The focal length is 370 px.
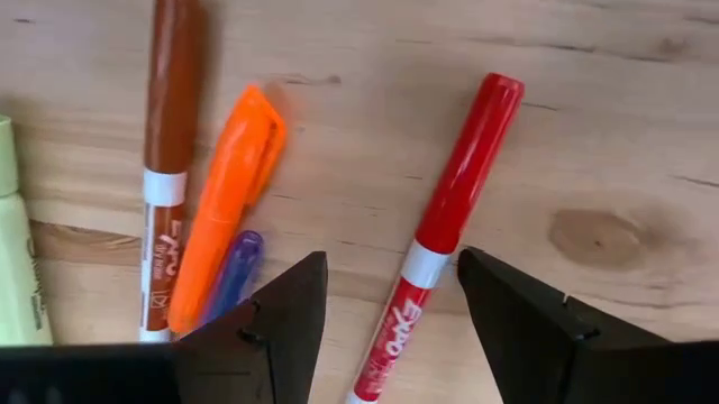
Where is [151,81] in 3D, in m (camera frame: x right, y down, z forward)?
(-0.051, -0.030, 0.088)

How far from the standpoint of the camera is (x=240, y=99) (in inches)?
3.44

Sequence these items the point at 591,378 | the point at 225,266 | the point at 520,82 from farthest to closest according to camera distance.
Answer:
the point at 225,266 > the point at 520,82 > the point at 591,378

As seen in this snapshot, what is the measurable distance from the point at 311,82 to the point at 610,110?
69 mm

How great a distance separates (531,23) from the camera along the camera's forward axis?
0.078 meters

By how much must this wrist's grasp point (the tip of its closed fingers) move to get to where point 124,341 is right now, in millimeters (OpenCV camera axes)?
(-88, 27, 9)

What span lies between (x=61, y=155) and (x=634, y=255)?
155 millimetres

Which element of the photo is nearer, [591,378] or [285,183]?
[591,378]

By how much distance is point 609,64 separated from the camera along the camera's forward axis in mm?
80

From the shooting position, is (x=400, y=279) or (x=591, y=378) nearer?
(x=591, y=378)

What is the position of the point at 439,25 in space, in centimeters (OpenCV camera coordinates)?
(1.7, -3.9, 8.0)

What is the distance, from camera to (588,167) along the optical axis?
0.288ft

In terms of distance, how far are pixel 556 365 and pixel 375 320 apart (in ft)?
0.176

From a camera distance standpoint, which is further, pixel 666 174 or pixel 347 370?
pixel 347 370

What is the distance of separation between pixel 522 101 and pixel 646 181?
37 mm

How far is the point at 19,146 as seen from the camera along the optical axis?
0.320 ft

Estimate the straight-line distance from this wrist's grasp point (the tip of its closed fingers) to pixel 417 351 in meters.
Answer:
0.027

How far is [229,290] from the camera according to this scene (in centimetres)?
10.5

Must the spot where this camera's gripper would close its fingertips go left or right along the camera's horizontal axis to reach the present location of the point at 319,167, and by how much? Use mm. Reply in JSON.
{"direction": "left", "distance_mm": 21}

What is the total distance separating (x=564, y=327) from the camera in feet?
0.203

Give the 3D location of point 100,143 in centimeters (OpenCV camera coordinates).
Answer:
(-6.9, -1.6, 9.5)

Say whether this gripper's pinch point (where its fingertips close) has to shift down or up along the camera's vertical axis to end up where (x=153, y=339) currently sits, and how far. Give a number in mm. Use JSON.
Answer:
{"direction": "down", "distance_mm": 25}

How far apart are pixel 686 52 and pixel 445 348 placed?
0.094 meters

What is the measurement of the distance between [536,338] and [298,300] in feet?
0.155

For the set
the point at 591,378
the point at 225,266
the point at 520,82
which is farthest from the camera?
the point at 225,266

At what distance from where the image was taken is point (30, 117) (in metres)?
0.094

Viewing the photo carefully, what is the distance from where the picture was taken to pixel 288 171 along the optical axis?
94mm
